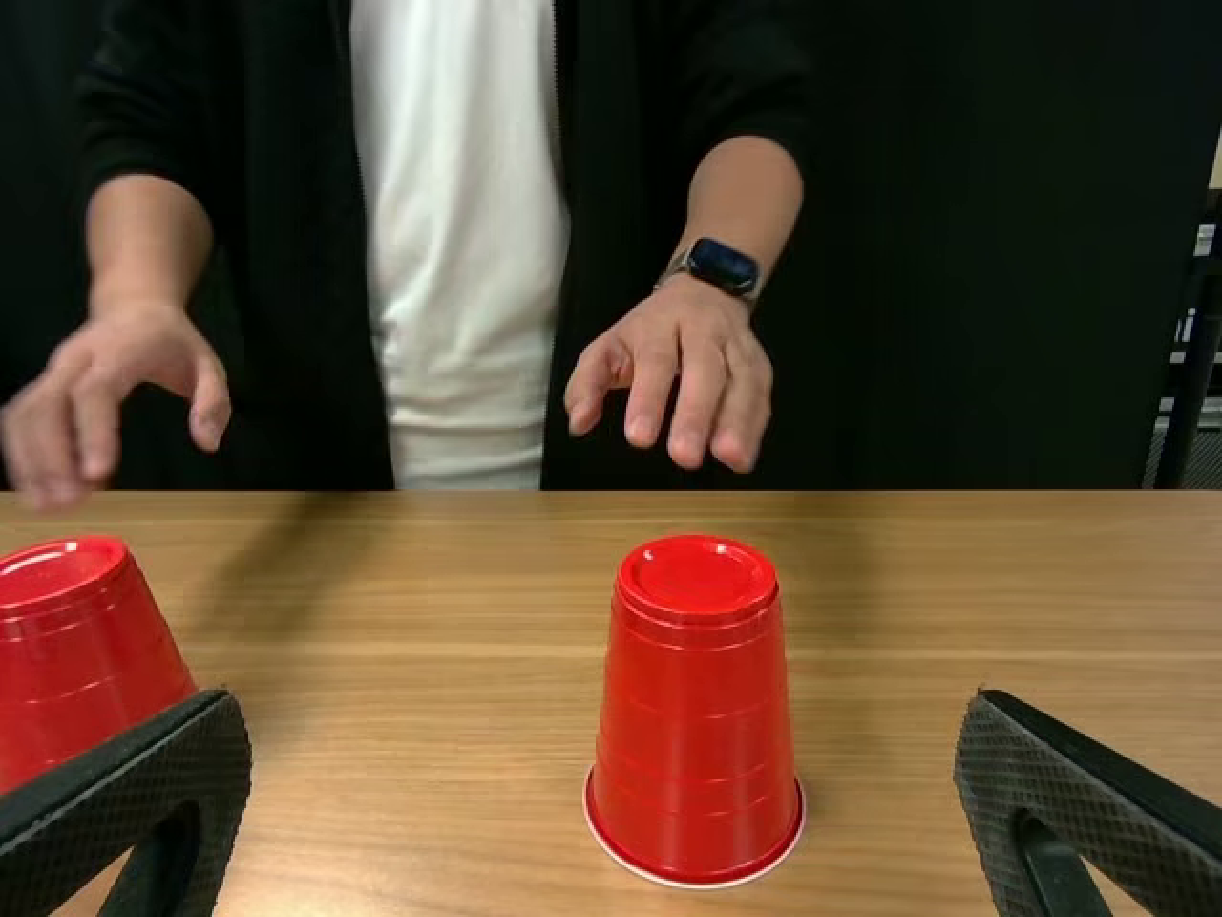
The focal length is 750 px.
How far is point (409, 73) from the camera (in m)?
0.555
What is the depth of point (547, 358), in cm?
65.3
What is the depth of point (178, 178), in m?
0.569
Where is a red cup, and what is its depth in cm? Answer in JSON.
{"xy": [694, 793], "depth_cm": 28.2}
